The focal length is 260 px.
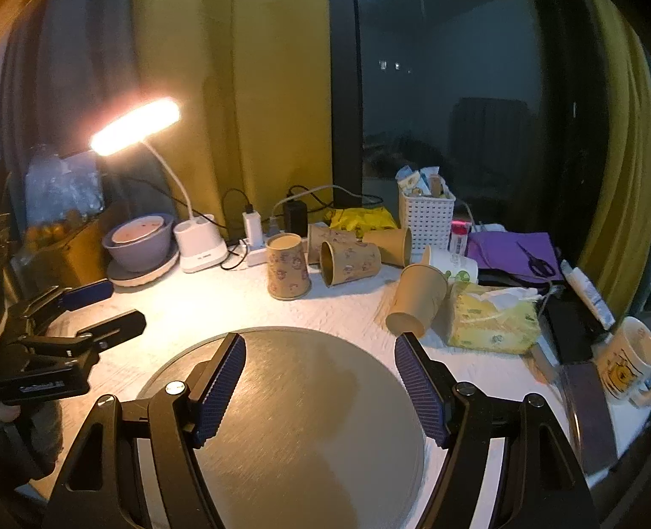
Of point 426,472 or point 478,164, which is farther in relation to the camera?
point 478,164

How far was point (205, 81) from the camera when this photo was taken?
337mm

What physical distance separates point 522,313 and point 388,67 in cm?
54.1

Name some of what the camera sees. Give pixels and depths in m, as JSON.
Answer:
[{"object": "round grey tray", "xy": [307, 413], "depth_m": 0.230}, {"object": "tissue pack", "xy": [494, 320], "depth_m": 0.256}, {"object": "white table", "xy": [222, 303], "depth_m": 0.385}]

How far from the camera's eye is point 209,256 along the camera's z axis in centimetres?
48.3

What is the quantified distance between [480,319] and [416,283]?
92 mm

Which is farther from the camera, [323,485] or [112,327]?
[323,485]

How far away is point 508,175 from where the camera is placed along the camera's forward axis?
0.69 metres

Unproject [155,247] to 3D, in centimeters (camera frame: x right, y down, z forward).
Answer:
(-32.2, -3.3, 41.9)

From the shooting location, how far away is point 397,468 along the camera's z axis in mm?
173

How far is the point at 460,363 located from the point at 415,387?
0.752 ft

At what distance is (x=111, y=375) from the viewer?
242 mm

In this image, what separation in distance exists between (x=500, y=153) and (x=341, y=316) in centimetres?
73.8

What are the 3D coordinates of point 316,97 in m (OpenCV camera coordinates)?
(-0.015, -0.295, 0.392)

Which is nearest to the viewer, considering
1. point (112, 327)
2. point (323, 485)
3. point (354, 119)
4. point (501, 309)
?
point (112, 327)

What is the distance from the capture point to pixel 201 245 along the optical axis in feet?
1.60

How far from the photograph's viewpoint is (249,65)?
1.115ft

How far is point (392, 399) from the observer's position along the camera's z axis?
0.24 meters
